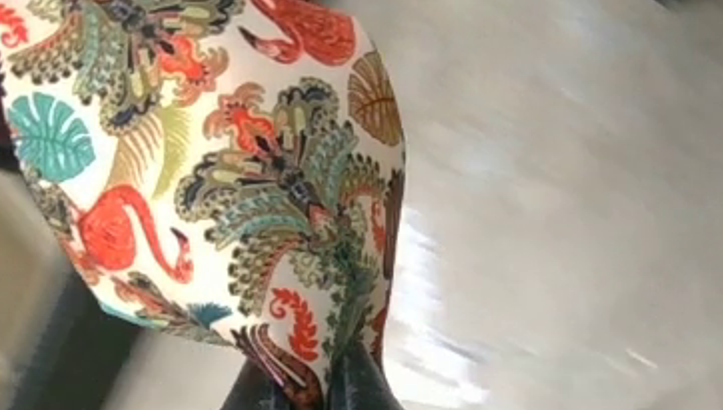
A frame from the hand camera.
nearer the camera? the spot at pixel column 176, row 115 or the spot at pixel column 458, row 327
Use a full sentence. -> Out of the spot at pixel column 176, row 115 and the spot at pixel column 458, row 327, closest to the camera is the spot at pixel column 176, row 115.
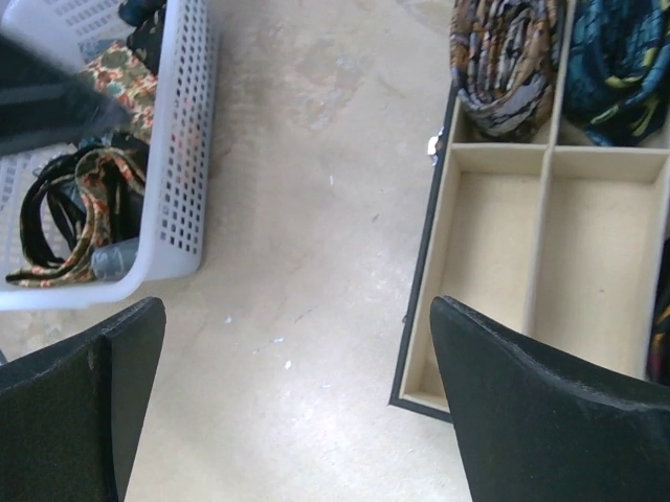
nearer the camera? the spot at pixel column 517, row 53 or the spot at pixel column 446, row 305
Use a full sentence. -> Out of the spot at pixel column 517, row 53 and the spot at pixel column 446, row 305, closest to the camera is the spot at pixel column 446, row 305.
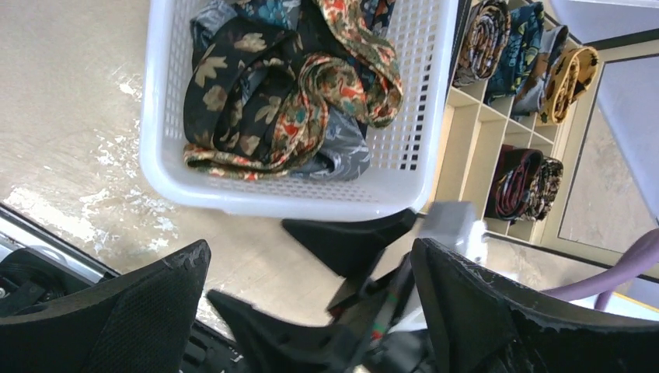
nearer the camera? the spot at pixel column 404, row 342 or the spot at pixel column 546, row 125
Use a full sentence. -> Out of the spot at pixel column 404, row 342 and the spot at pixel column 546, row 125, closest to the camera is the spot at pixel column 404, row 342.
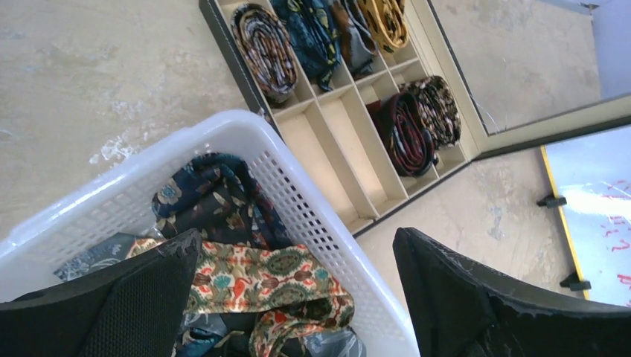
nearer the camera? the spot at pixel column 33, row 270 or the spot at pixel column 4, row 188
Use a full sentence. -> Out of the spot at pixel column 33, row 270 and the spot at pixel column 4, row 188, closest to the camera is the spot at pixel column 33, row 270.
